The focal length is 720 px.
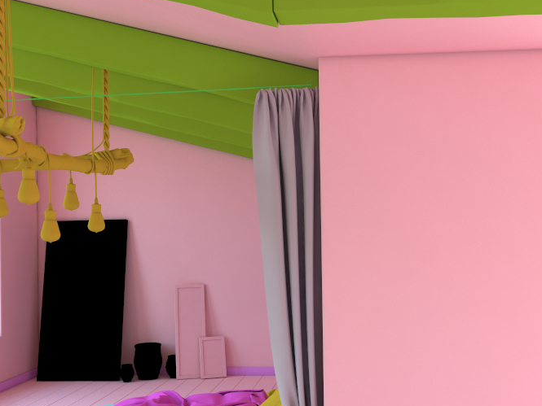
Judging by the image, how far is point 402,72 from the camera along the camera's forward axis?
3920 millimetres

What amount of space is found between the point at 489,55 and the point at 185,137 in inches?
265

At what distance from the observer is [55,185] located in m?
10.5

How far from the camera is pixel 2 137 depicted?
3356mm

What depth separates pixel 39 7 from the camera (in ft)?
15.0

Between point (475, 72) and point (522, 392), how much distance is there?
174 centimetres

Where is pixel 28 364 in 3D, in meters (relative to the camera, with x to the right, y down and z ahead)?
(-3.34, 2.24, 10.15)

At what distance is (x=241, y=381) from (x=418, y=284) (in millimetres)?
6141

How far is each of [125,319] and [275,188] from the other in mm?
6804

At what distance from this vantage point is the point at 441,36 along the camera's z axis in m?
3.57

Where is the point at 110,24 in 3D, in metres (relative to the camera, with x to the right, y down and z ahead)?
(-0.98, -1.09, 4.51)

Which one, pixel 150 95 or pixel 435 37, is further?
pixel 150 95

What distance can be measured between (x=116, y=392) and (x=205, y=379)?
1248 mm

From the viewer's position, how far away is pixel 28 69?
6.71 metres

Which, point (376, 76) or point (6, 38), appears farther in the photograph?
point (376, 76)

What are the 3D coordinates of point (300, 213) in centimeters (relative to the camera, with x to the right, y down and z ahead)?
(17, 6, 416)

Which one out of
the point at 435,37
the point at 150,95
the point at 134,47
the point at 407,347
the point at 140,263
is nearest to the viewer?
the point at 435,37

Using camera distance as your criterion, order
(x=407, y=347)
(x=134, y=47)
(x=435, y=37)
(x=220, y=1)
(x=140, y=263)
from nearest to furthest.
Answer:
(x=220, y=1) < (x=435, y=37) < (x=407, y=347) < (x=134, y=47) < (x=140, y=263)

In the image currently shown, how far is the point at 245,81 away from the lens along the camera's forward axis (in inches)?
172

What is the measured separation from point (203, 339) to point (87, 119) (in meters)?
3.54

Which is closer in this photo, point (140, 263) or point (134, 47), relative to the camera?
point (134, 47)

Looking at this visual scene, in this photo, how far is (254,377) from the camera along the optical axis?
9820 millimetres

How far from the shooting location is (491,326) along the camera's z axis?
12.5 ft
